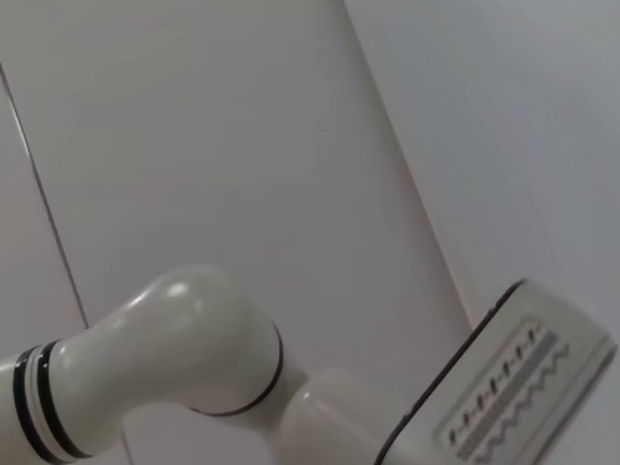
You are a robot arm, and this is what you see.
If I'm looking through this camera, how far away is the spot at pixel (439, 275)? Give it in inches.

around 37.6 in

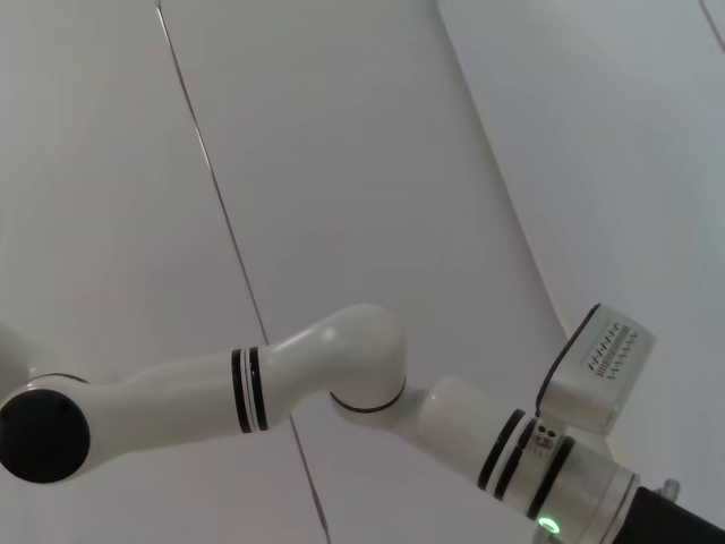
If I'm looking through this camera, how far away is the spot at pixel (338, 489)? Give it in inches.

around 33.2 in

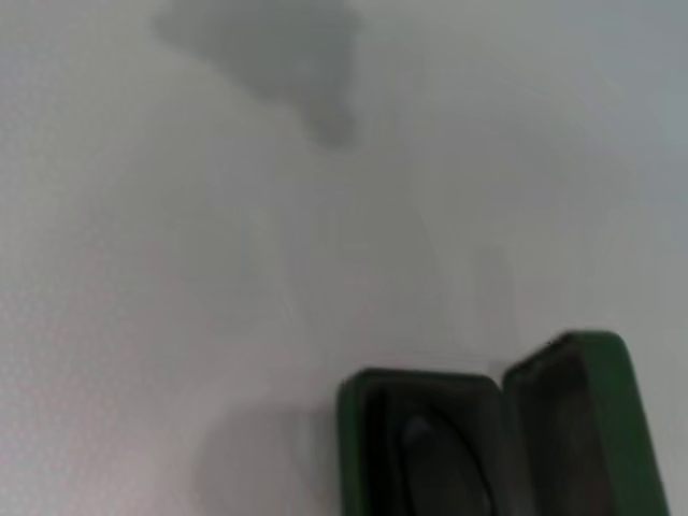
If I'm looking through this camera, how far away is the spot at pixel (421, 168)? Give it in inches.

around 9.7 in

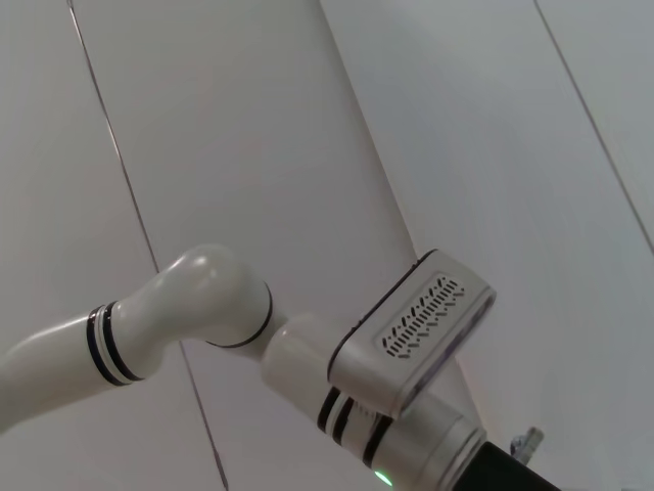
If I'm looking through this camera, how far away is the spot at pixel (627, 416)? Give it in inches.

around 25.7 in

